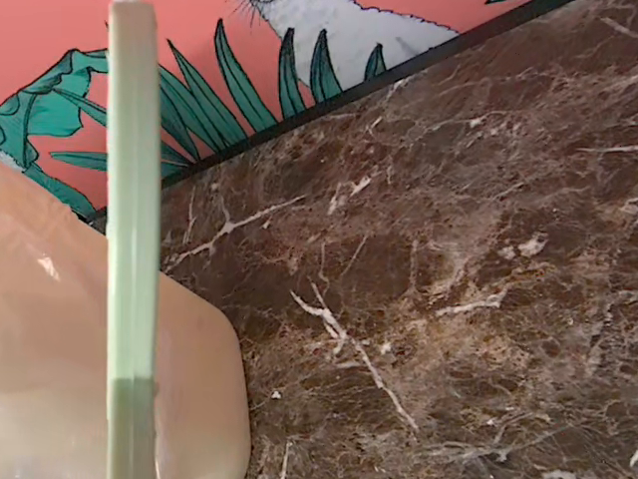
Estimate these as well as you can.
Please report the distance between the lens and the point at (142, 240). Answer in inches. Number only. 3.8
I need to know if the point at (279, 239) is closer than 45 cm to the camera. no
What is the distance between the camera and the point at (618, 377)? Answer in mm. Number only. 400
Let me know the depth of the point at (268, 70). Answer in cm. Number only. 68.2
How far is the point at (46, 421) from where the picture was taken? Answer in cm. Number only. 37.9
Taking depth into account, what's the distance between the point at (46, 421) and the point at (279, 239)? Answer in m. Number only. 0.295
